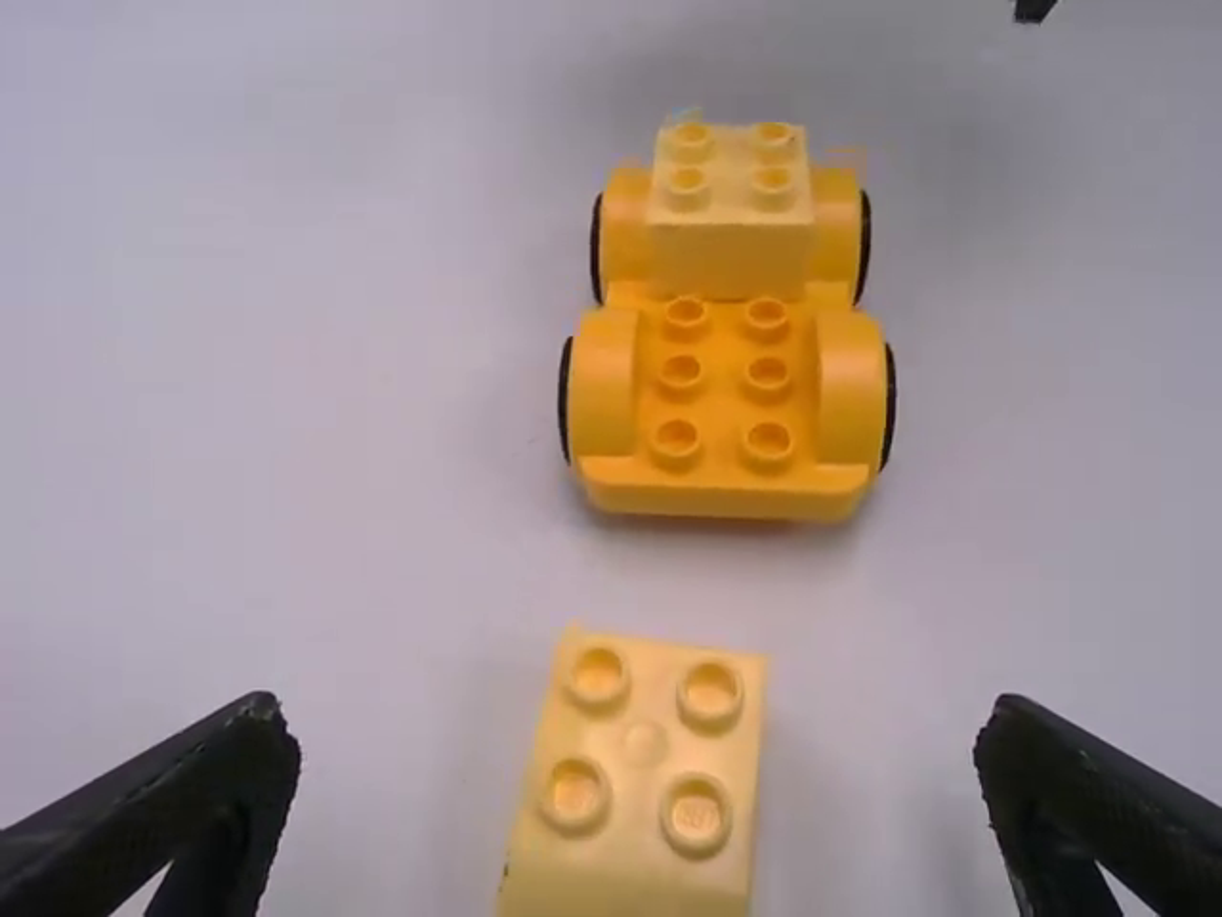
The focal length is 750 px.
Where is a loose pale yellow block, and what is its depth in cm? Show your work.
Pixel: (640, 784)
Edge pixels: (528, 772), (757, 787)
Size in pixels = √((757 - 528)² + (787 - 772)²) = 229 px
Actual size ≈ 3.2 cm
Distance from the camera = focal length · actual size / size in pixels = 750 · 3.2 / 229 = 10.5 cm
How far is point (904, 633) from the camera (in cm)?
13.3
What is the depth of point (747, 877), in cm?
9.5
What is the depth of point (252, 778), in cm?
8.5
